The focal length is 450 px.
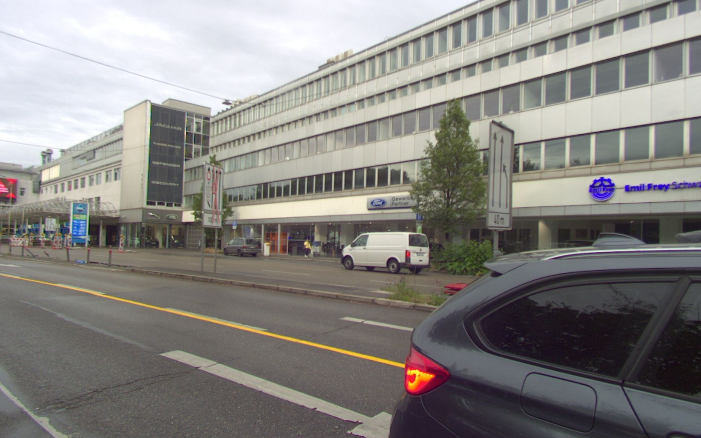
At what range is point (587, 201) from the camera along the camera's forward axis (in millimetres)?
23489

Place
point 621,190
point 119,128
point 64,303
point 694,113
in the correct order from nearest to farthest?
point 64,303 → point 694,113 → point 621,190 → point 119,128

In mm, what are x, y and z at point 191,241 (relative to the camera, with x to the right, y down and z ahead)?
(-21729, 2994, 59333)

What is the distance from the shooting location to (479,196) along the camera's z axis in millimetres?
25772

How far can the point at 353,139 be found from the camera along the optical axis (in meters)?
36.4

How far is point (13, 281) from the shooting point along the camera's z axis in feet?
43.0

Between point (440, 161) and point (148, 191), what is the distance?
45.0m

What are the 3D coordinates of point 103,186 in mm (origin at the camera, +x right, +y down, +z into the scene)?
(-39022, -5063, 68179)

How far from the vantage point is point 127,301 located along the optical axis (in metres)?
9.46

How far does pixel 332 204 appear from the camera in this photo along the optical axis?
37.6 meters

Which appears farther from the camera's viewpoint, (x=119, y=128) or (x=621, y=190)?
(x=119, y=128)

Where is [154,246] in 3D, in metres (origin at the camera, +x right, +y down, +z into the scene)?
(-26.39, 3.61, 58.44)

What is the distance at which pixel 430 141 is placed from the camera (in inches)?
1205

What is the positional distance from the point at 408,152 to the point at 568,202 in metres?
11.4

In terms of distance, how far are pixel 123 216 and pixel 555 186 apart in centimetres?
5587

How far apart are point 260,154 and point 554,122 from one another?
30618mm

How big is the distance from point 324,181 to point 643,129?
2283 cm

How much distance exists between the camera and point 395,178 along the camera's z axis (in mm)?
37796

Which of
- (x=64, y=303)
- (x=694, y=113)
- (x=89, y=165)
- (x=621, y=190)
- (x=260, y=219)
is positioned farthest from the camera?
(x=89, y=165)

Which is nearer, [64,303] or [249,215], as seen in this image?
[64,303]

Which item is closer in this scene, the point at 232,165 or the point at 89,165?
the point at 232,165

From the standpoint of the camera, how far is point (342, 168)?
3711 centimetres

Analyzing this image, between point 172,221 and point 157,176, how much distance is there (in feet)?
20.0
